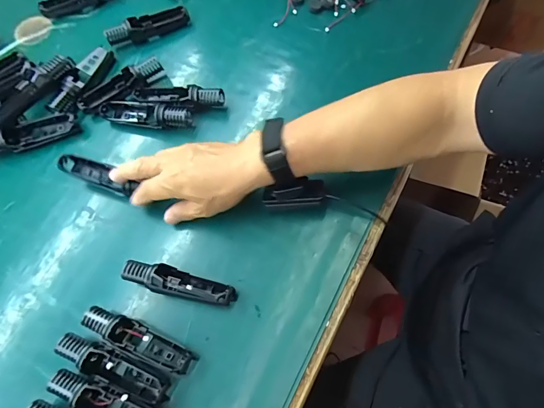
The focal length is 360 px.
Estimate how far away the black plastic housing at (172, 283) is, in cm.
39.8
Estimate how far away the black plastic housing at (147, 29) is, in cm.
53.6
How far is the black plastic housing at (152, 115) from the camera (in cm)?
48.4
